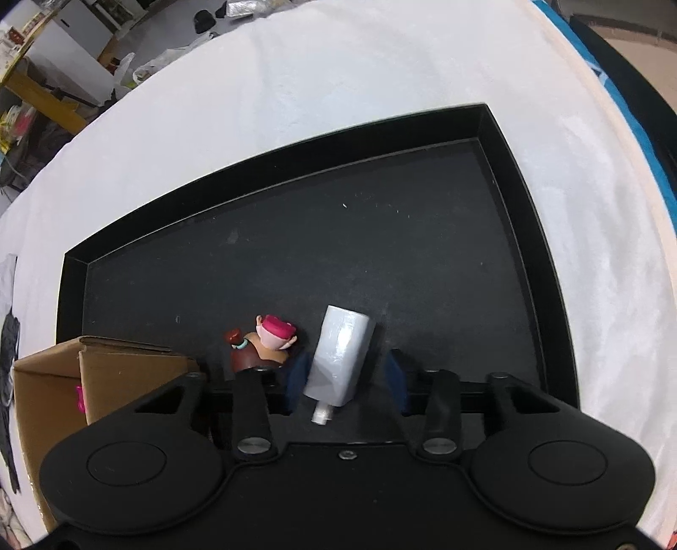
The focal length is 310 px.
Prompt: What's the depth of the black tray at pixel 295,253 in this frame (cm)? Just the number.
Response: 20.0

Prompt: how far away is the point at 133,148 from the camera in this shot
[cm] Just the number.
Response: 28.5

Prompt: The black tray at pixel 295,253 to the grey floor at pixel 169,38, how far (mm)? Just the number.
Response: 1985

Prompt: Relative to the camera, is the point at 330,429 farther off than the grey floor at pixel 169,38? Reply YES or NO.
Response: NO

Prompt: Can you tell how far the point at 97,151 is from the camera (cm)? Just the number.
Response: 31.5

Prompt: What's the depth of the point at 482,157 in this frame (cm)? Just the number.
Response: 18.6

